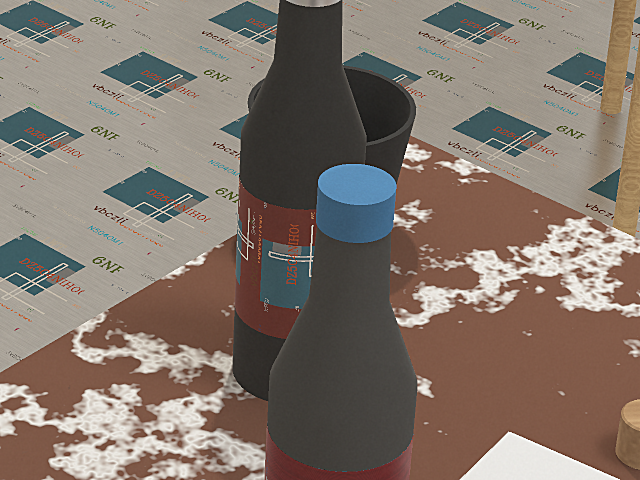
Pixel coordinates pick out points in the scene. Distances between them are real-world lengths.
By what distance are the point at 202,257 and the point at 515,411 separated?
20.6cm

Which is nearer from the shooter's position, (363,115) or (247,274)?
(247,274)

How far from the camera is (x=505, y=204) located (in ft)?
4.242

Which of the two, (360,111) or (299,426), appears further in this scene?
(360,111)

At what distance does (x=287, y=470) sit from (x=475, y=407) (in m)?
0.238

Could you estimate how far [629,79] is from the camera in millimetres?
3062

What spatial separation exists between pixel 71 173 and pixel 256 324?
5.604ft

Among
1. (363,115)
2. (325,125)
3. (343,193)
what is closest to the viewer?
(343,193)

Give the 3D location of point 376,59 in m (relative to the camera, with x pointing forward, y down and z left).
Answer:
(3.074, -0.246, -0.077)

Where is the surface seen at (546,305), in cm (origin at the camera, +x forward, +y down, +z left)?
(120.9, 3.5, -12.1)

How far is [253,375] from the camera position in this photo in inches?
44.19

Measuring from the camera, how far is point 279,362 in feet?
2.962

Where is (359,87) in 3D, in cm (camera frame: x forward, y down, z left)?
(124.7, -8.4, -2.2)

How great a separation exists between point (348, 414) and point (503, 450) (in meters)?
0.120

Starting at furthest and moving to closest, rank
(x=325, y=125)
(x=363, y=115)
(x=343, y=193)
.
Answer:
(x=363, y=115) → (x=325, y=125) → (x=343, y=193)

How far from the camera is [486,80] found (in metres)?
3.040

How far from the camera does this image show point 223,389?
1.132 m

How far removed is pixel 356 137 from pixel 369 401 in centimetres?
20.7

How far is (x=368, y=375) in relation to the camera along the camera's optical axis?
2.898 feet

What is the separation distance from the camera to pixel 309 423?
890mm

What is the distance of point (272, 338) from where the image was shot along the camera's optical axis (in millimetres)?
1104

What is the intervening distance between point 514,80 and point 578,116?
0.119 metres

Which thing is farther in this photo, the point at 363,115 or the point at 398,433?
the point at 363,115
